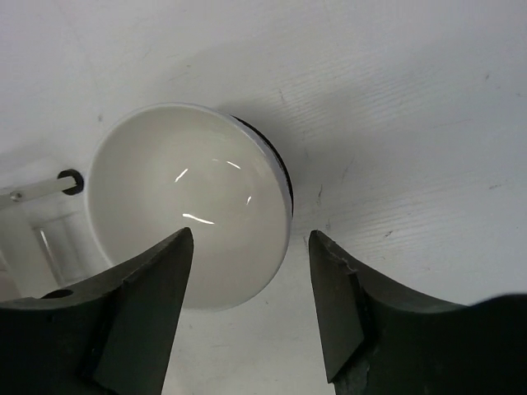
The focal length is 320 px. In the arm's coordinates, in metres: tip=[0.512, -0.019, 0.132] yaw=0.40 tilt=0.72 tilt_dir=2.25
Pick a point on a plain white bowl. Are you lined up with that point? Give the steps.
Plain white bowl: at (167, 189)
Spot straight below the gripper: (265, 221)
Gap right in the image ≈ -0.074 m
Gap up in the image ≈ 0.011 m
Image right, in the arm's axes = (cos(yaw), sin(yaw)) = (cos(0.40), sin(0.40)) = (0.921, 0.389)
Image up, in the arm's axes = (-sin(yaw), cos(yaw)) = (-0.389, 0.921)
Move = gap right * image right + gap up * image up = -0.074 * (0.921, 0.389) + 0.011 * (-0.389, 0.921) = (-0.072, -0.019) m
Goal = tip + move = (0.512, -0.019) + (-0.072, -0.019) = (0.440, -0.038) m
Length of the move = sqrt((-0.072)^2 + (-0.019)^2) = 0.074 m
Lined up (within 0.02 m)? 0.074 >= 0.02, so no
